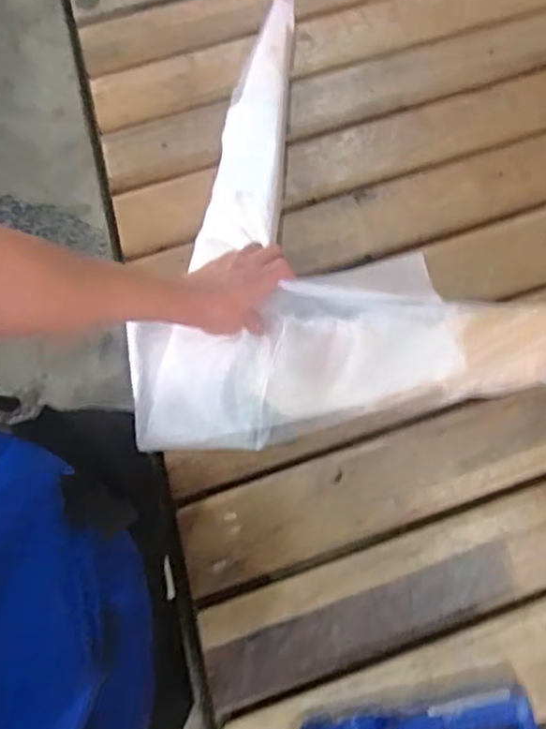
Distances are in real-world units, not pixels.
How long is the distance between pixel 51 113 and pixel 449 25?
149.5 cm

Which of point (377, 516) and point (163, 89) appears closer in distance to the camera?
point (377, 516)

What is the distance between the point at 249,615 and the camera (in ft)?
2.318

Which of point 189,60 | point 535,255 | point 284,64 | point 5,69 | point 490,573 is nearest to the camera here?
point 490,573

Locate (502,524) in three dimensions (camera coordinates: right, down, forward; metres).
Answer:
(0.248, 0.169, 0.667)

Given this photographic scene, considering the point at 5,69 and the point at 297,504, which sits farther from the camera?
the point at 5,69

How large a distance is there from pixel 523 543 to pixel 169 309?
43.9 centimetres

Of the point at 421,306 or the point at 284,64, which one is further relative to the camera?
the point at 284,64

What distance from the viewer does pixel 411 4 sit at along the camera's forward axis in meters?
0.875

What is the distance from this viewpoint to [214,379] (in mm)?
728

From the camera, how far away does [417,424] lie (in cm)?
69.2

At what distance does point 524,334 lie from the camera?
26.14 inches

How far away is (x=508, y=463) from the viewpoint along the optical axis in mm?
662

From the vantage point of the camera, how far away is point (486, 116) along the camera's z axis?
0.807 m

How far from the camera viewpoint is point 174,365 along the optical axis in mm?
729

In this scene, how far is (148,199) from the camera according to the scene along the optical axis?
866 mm

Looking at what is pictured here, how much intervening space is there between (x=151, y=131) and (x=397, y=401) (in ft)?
1.696

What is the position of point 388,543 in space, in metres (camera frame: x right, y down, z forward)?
(0.128, 0.187, 0.690)

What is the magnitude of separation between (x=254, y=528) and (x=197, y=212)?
1.337ft

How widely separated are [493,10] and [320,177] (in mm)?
390

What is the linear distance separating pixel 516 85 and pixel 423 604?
682 millimetres

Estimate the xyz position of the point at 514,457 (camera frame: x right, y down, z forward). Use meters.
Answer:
(0.262, 0.100, 0.660)

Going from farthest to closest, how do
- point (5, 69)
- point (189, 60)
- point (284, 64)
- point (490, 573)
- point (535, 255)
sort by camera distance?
1. point (5, 69)
2. point (189, 60)
3. point (284, 64)
4. point (535, 255)
5. point (490, 573)
